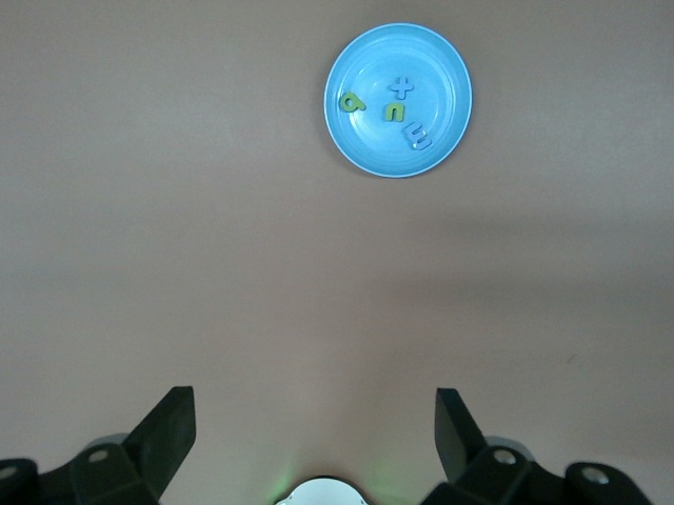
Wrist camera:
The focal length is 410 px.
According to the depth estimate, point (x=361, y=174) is 24 inches from the camera.
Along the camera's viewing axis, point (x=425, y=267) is 25 inches out.
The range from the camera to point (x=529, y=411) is 26 inches.
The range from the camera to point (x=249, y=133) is 23 inches.
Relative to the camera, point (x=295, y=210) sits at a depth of 24 inches.
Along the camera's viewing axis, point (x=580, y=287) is 24 inches out.
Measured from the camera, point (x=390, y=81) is 22 inches away.
